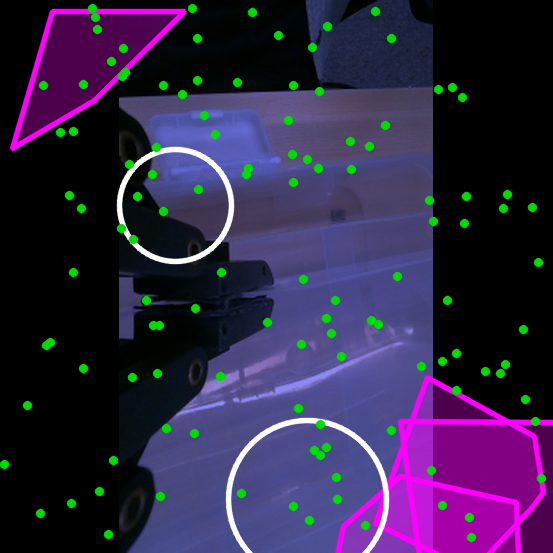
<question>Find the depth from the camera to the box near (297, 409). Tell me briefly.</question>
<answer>Depth: 0.264 metres.</answer>
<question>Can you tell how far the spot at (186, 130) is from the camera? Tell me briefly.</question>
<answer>Roughly 0.190 metres.</answer>
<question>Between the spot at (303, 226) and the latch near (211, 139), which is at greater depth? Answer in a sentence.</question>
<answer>The spot at (303, 226) is further away.</answer>
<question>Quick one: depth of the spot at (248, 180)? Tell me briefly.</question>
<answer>0.180 metres or so.</answer>
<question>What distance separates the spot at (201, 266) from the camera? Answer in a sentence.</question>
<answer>It's roughly 0.072 metres from the lens.</answer>
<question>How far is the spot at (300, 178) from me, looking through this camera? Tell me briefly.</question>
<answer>Around 0.198 metres.</answer>
